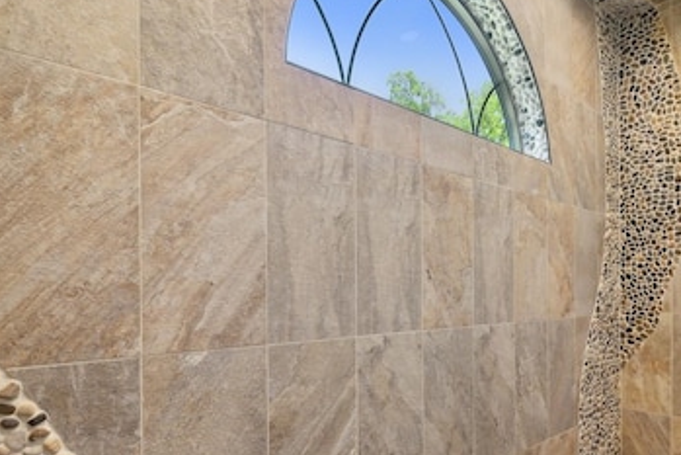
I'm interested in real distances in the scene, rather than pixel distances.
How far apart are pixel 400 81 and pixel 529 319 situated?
3.80 ft

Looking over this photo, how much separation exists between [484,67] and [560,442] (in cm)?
184

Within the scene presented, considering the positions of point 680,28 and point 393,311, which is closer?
point 393,311

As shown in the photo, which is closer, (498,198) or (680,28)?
(498,198)

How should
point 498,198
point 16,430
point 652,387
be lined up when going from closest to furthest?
point 16,430 → point 498,198 → point 652,387

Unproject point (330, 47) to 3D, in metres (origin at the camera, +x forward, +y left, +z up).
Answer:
(1.66, 0.01, 0.55)

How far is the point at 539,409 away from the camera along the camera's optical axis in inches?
82.0

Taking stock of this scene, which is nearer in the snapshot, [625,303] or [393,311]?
[393,311]

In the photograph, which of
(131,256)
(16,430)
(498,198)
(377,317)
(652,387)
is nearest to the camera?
(16,430)

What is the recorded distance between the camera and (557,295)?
2.27 m

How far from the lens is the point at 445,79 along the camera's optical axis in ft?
6.84

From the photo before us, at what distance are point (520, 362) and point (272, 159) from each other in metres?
1.40

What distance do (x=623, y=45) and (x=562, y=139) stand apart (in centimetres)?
98

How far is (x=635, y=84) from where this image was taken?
2.83 meters

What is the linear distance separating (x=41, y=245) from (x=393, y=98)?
47.5 inches

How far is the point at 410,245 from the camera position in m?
1.66

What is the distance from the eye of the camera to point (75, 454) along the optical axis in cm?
99

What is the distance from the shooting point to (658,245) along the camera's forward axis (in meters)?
2.62

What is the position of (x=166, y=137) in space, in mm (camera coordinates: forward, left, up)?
(1191, 375, 188)

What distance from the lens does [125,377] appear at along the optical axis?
1.07m

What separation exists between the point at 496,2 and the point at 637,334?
6.40ft

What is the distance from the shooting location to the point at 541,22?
7.85 ft

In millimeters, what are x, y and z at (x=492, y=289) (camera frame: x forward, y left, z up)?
(1939, -637, -264)
